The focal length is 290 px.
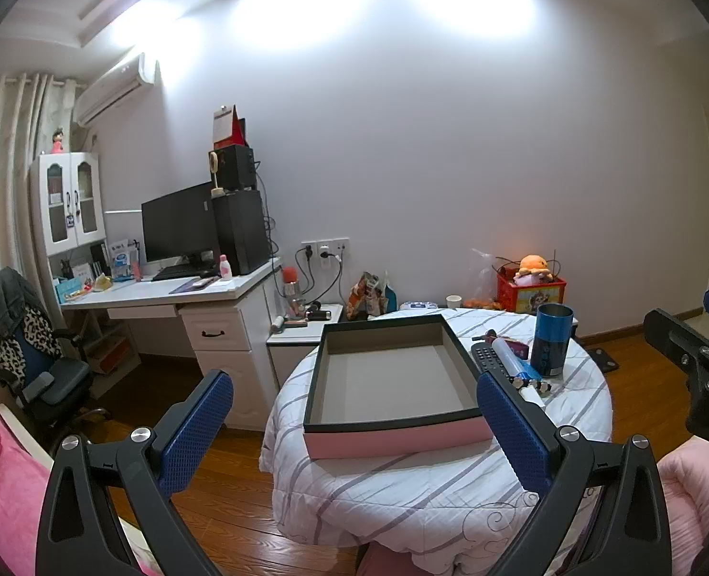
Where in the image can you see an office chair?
(35, 364)

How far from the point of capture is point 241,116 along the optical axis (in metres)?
1.276

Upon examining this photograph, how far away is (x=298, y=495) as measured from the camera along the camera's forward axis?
297 mm

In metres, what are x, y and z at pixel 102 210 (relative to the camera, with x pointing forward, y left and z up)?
(1.514, 1.840, 0.568)

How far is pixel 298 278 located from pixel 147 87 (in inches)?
65.74

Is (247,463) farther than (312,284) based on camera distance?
No

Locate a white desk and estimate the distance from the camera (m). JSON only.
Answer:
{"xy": [178, 292], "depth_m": 1.060}

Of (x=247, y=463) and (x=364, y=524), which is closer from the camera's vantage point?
(x=364, y=524)

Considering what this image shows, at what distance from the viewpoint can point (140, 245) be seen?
5.133ft

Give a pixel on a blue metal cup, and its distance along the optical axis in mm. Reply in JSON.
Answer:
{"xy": [553, 338], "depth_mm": 373}

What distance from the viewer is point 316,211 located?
140.7 cm

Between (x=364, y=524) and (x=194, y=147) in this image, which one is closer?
(x=364, y=524)

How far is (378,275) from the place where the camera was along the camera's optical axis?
1.475 meters

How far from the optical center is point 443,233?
4.495 ft

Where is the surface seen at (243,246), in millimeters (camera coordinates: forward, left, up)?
(1188, 473, 177)

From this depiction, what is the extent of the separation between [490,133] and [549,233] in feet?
1.988

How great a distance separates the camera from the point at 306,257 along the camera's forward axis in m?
1.483

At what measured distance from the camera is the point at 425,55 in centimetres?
109.3

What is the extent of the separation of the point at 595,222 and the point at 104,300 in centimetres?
270.9

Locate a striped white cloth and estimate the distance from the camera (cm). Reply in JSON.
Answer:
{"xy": [407, 488], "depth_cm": 25.8}

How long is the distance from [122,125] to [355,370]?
220.3 cm

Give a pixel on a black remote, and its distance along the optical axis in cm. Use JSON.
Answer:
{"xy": [487, 357], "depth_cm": 46.4}
